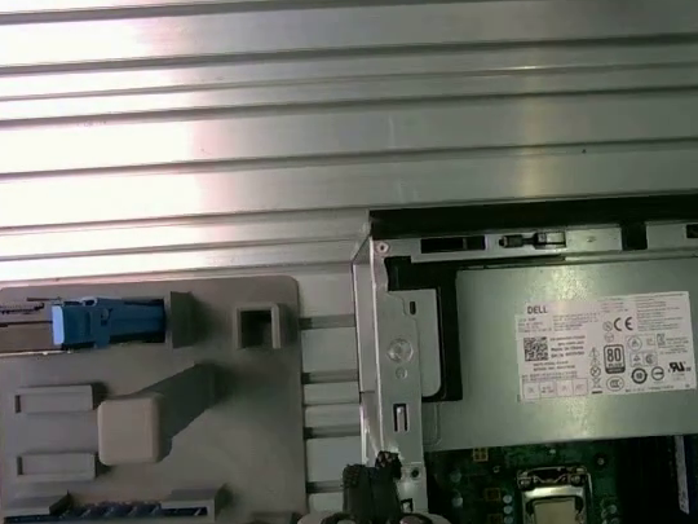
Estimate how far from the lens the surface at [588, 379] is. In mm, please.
218 millimeters
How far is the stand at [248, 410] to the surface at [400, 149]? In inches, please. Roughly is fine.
9 inches
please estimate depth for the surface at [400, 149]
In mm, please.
384 millimeters
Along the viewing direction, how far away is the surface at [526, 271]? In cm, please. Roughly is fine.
22 centimeters
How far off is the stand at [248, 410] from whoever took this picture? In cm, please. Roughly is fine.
36 centimeters
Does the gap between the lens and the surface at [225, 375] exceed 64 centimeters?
no
